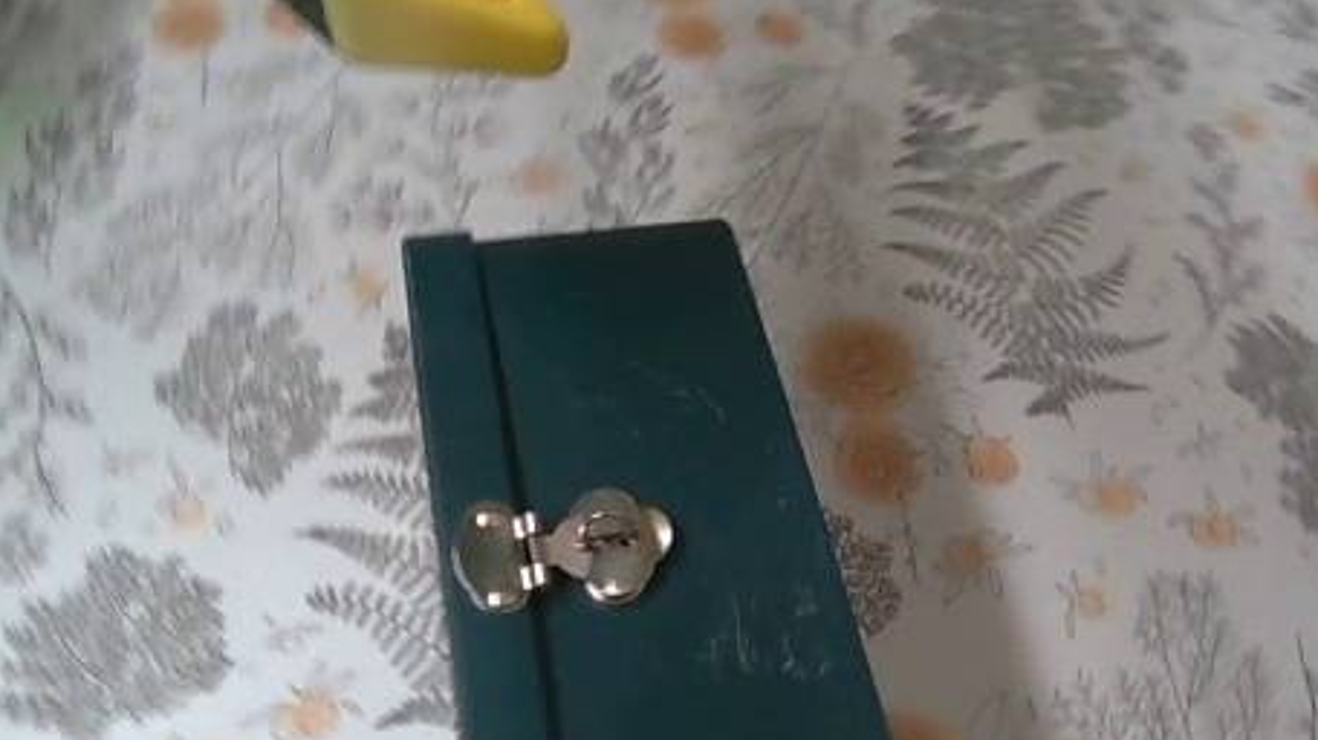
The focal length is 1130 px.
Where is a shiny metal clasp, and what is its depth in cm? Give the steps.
Position in the image: (611, 541)
Endpoints: (454, 555), (671, 544)
Apparent size = √((671 - 454)² + (555 - 544)²) = 217 px
Physical size ≈ 3.9 cm
Depth = focal length × physical size / apparent size = 1130 × 3.9 / 217 = 20.3 cm
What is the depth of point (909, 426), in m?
0.389
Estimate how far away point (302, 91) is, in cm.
44.1
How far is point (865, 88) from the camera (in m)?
0.475
